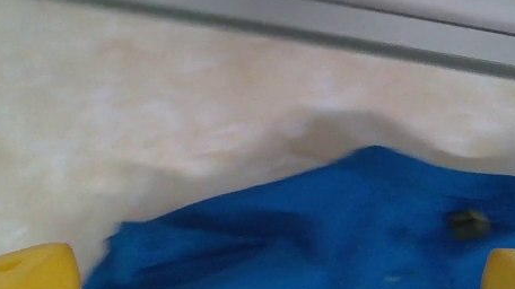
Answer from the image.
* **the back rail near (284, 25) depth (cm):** 25.6
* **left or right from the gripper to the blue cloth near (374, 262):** right
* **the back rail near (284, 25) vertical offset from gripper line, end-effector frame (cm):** 0.2 up
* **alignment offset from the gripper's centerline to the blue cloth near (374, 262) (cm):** 4.4 right, then 8.3 down
